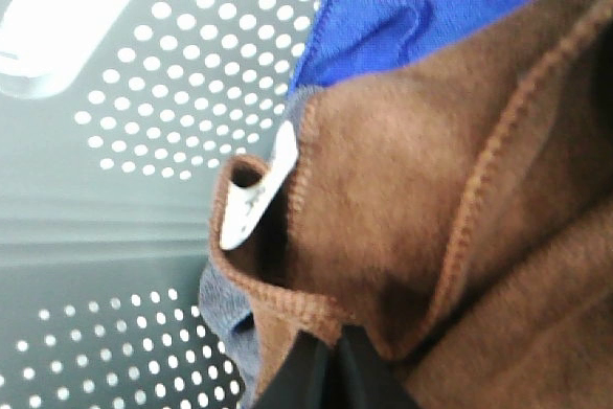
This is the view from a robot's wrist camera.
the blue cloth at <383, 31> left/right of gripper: right
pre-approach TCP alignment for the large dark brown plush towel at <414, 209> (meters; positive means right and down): (0.023, -0.029)
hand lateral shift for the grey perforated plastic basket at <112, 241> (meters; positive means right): -0.097
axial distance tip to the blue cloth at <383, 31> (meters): 0.117
